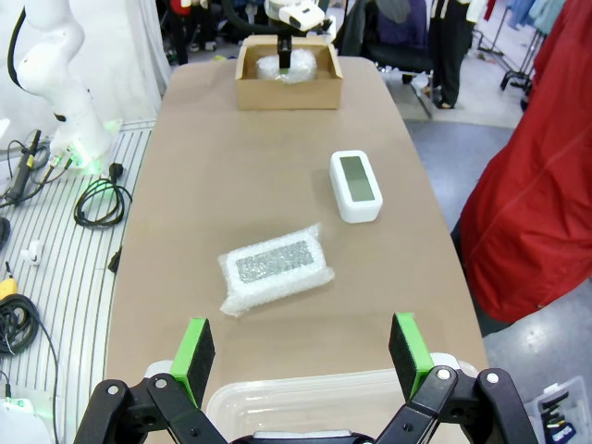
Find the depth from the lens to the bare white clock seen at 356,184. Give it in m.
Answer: 0.583
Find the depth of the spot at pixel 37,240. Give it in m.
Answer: 0.697
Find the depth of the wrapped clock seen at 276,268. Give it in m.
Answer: 0.476
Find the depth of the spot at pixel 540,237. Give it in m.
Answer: 0.495
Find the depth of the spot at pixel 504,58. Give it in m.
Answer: 3.059
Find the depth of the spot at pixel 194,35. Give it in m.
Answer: 2.493
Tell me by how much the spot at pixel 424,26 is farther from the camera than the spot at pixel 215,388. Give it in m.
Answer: 1.546
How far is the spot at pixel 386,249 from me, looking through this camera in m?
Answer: 0.565
